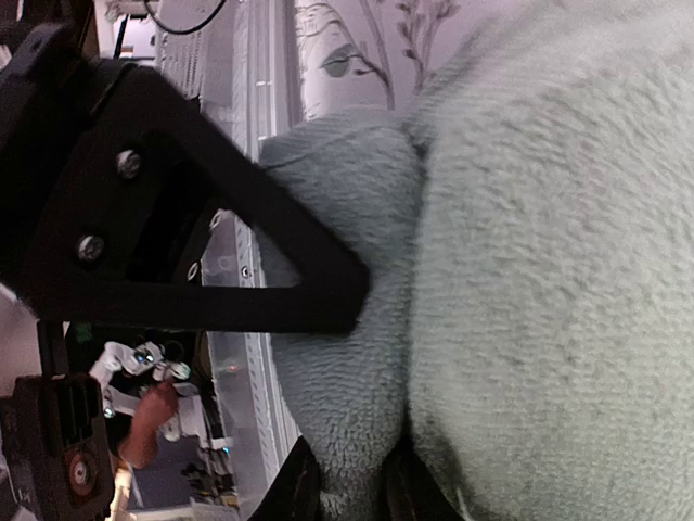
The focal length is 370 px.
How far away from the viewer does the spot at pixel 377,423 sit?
about 75 mm

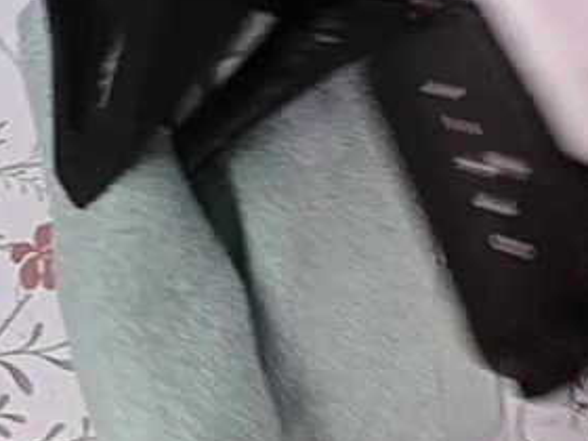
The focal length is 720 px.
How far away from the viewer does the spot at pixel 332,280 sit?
about 182 mm

